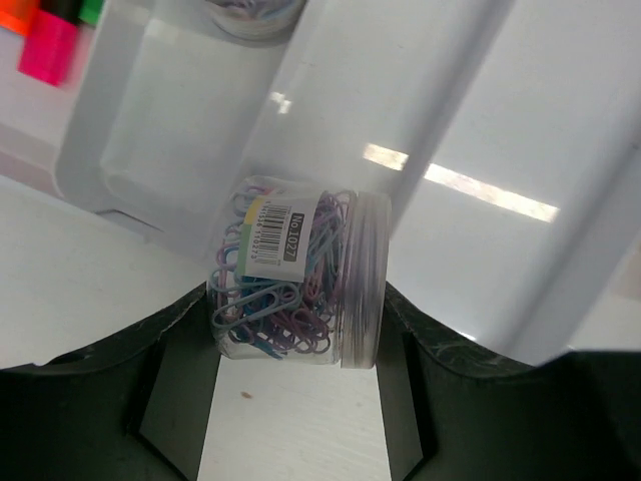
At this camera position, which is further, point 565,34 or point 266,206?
point 565,34

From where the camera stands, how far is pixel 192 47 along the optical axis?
201 mm

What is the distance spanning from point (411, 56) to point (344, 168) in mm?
65

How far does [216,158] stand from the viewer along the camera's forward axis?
21.2cm

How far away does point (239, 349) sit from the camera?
0.408ft

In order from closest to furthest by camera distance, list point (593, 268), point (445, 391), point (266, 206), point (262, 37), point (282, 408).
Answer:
point (445, 391), point (266, 206), point (262, 37), point (593, 268), point (282, 408)

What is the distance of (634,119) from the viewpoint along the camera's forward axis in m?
0.195

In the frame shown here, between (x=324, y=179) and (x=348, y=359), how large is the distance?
0.370ft

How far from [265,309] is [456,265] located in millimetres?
137

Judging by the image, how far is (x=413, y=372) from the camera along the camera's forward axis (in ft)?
0.274

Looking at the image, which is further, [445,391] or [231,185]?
[231,185]

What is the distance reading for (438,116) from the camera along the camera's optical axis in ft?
0.656

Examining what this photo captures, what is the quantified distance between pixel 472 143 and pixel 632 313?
0.133 metres

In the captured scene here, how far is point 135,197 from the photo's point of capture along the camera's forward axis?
0.721 ft

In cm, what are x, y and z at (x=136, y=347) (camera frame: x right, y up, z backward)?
(-3.7, -2.2, -8.2)

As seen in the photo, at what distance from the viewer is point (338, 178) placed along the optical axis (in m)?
0.211

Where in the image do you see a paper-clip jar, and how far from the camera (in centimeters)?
[300, 276], 11.6 centimeters

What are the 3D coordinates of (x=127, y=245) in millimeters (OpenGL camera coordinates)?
(-110, 0, -232)
